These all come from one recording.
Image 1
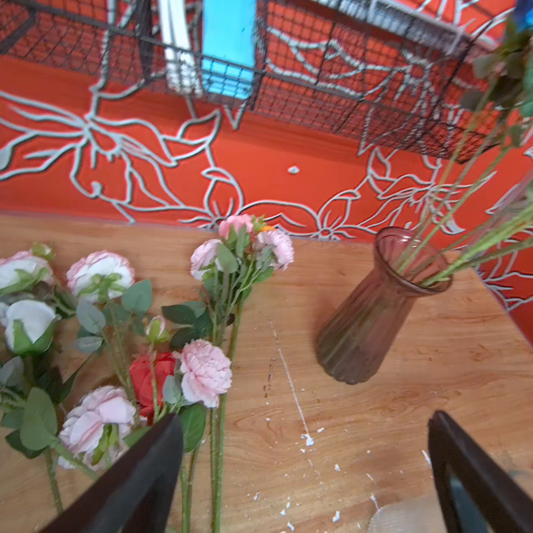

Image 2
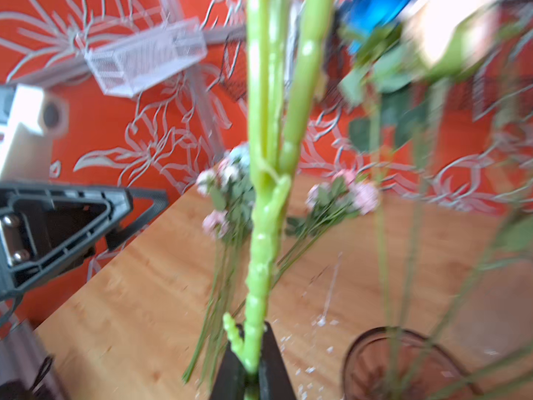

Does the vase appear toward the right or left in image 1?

Right.

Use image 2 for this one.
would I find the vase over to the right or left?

Right.

